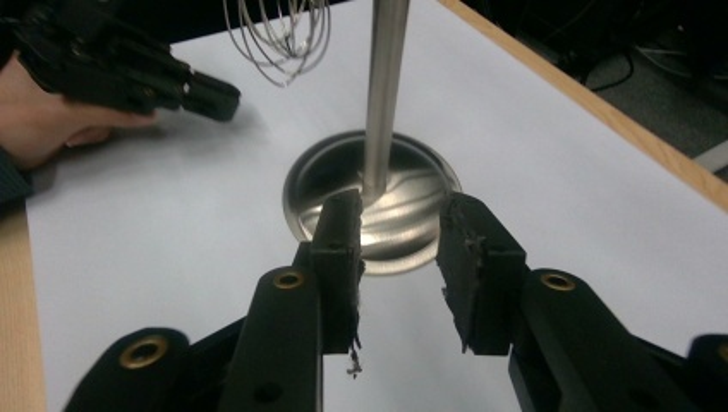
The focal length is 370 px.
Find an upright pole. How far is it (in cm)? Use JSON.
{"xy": [383, 95], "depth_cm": 22.6}
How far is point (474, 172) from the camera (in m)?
0.330
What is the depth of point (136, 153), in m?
0.327
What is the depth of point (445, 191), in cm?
30.8
